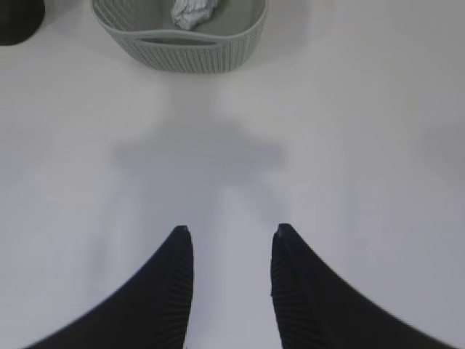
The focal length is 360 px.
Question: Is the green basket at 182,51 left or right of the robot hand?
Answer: I'd say left.

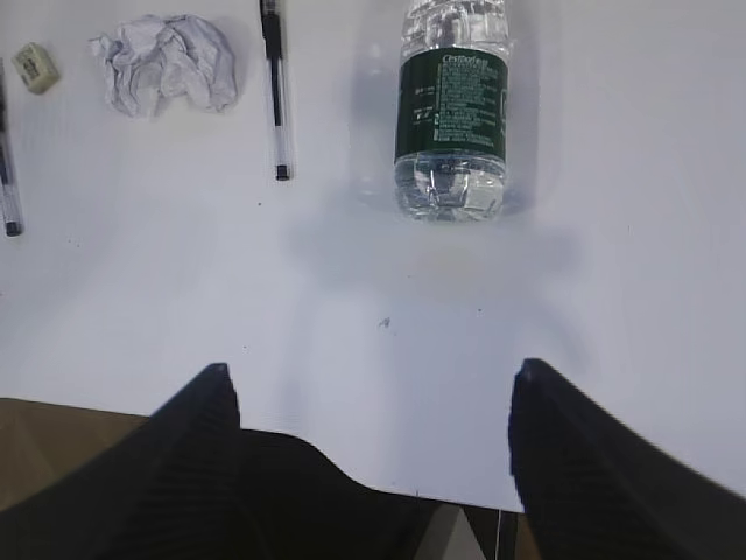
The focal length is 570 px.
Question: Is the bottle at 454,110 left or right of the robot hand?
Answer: I'd say right.

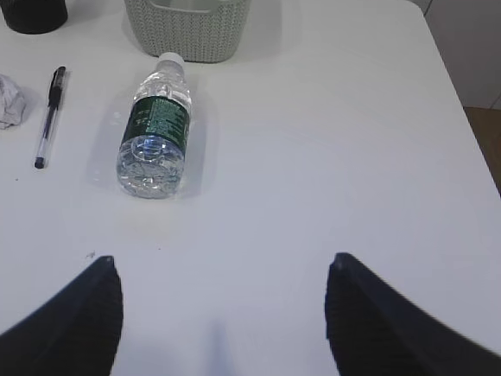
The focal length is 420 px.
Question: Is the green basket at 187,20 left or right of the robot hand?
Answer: I'd say left.

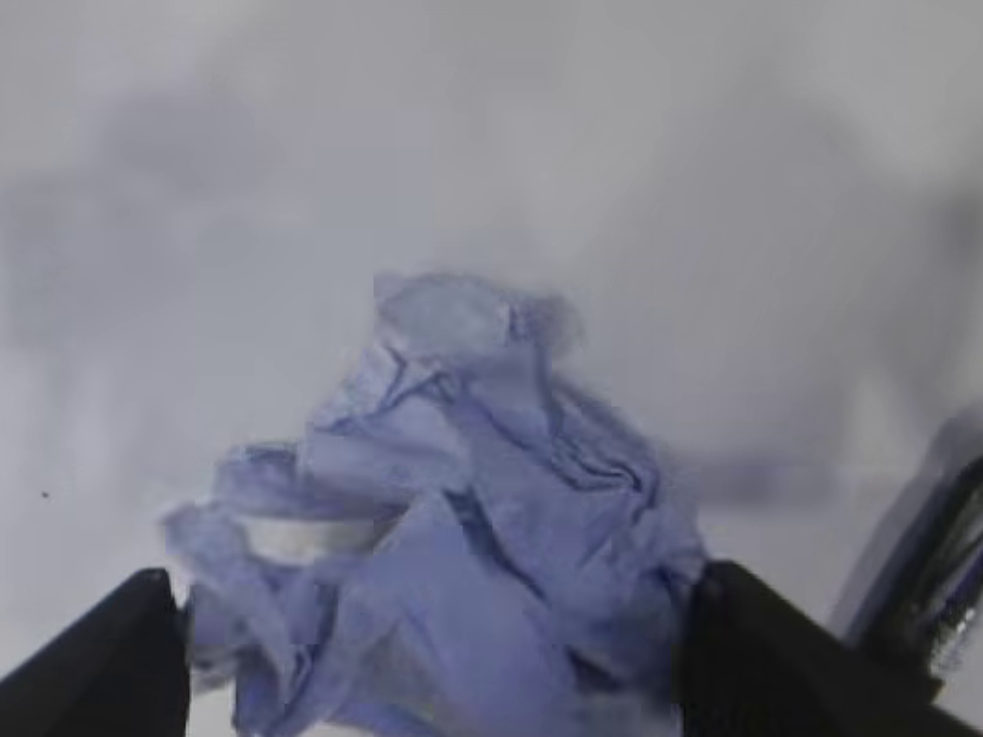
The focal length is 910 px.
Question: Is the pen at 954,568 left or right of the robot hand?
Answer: I'd say right.

